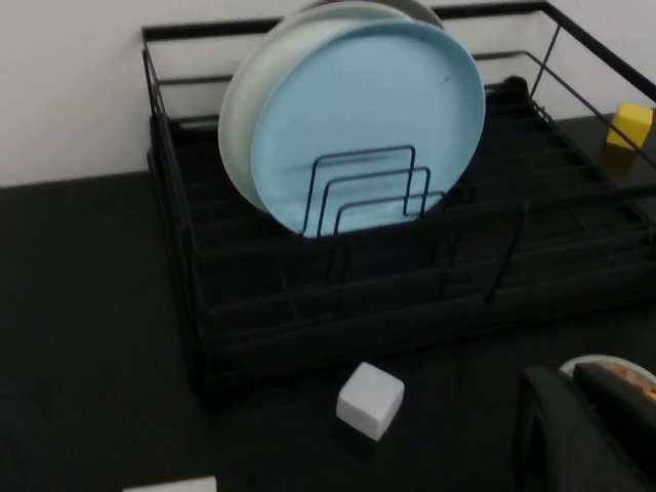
**Pick the light-blue plate at (387, 84) as your reference: is the rack at (538, 240) to the left or to the right in the frame?**
right

**in the image, relative to the white cube at (372, 394), is the rack at (538, 240) left or right?**
right

**Is the white cube at (372, 394) narrower than 87 mm or not? Write 1 for yes and 0 for no.**
1

**Down or up: in the picture, where is the light-blue plate at (387, 84) compared with the rack at (538, 240)?**
up

**If the robot picked up the white cube at (372, 394), which way would it have to carry it in the image to reach the rack at (538, 240), down or up?**
up

